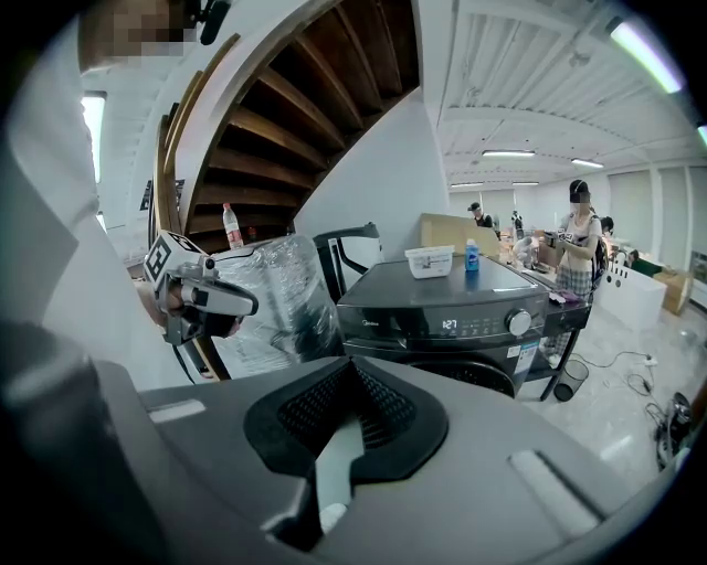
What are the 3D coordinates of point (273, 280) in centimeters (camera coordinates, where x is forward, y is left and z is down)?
(65.6, 33.6, 1.4)

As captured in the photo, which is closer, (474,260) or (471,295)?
(471,295)

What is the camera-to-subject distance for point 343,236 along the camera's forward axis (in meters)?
1.31

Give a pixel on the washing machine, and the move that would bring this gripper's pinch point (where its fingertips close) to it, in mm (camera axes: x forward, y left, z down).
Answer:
[442, 331], offset (268, -228, 82)

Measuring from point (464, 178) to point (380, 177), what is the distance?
479.1 cm

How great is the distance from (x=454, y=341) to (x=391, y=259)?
5.010 ft

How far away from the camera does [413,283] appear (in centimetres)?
54.6

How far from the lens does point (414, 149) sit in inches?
54.10

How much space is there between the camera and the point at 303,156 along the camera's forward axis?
1223 mm

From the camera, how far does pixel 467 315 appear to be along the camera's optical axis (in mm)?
346

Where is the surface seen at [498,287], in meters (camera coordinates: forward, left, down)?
(0.371, -0.398, 0.027)

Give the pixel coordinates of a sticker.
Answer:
(517, 356)

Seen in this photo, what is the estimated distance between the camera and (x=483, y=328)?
33.9 cm

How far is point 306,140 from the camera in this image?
47.21 inches

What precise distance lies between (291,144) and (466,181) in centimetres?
586.3

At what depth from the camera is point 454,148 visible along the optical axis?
2.82m

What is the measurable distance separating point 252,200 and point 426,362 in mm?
1645

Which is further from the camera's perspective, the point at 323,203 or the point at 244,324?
the point at 323,203

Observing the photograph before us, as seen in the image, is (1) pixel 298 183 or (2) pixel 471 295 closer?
(2) pixel 471 295
